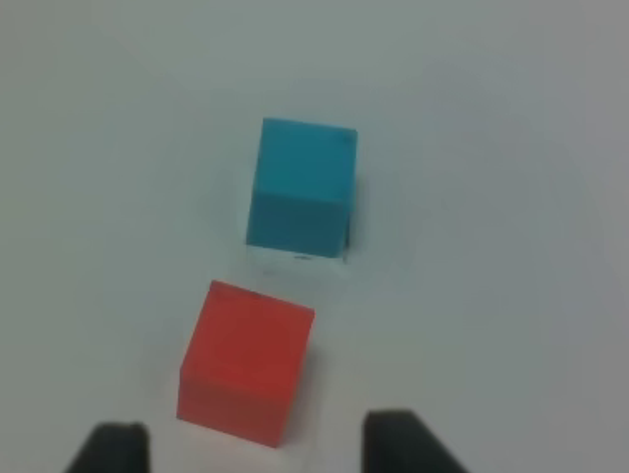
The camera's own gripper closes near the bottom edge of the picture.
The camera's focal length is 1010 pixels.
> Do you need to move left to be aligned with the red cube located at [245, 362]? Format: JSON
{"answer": false}
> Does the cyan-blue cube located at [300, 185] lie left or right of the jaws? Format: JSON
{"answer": "right"}
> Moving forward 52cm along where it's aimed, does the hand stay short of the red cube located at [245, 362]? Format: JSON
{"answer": false}
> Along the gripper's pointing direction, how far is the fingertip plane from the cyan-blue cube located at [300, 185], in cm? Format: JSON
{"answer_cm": 28.2}
